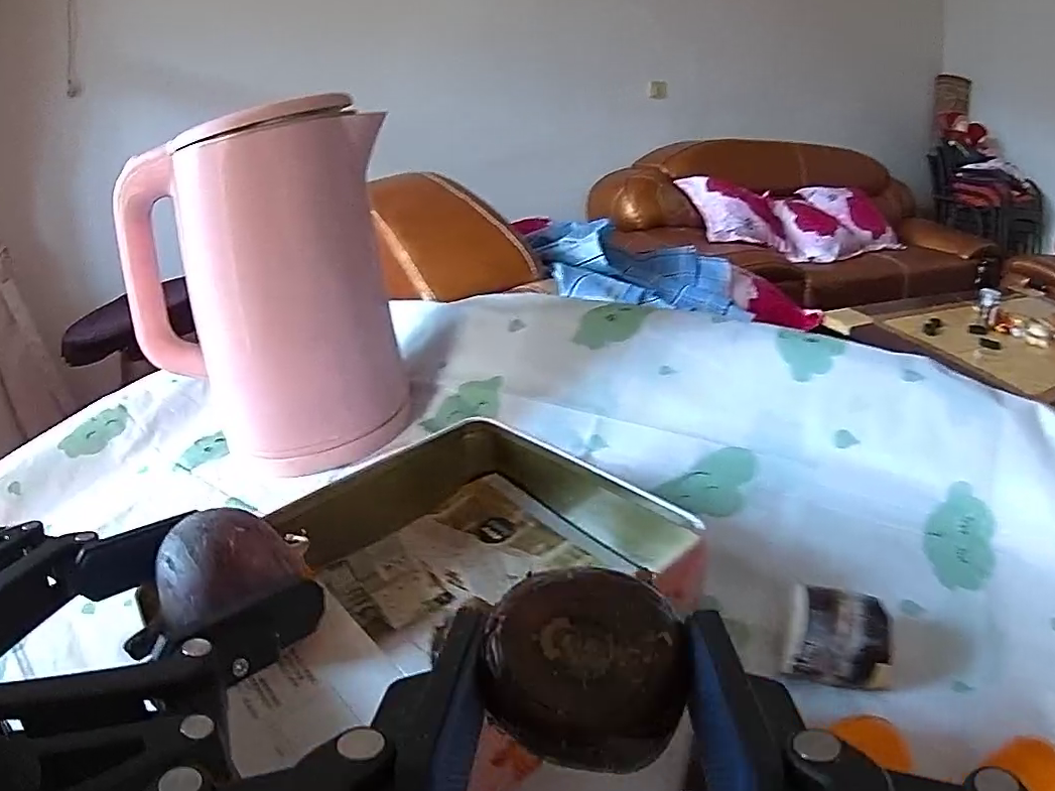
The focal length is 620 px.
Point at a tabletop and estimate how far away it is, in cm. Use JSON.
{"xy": [879, 458], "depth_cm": 32.2}
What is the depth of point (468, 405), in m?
0.424
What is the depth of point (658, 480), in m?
0.355
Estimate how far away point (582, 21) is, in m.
2.214
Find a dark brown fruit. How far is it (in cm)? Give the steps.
Position in the image: (586, 665)
Edges: (485, 670), (687, 670)
Apparent span = 687 - 485 = 202 px
Physical span ~ 3.6 cm
Distance = focal length * physical span / apparent span = 620 * 3.6 / 202 = 11.0 cm
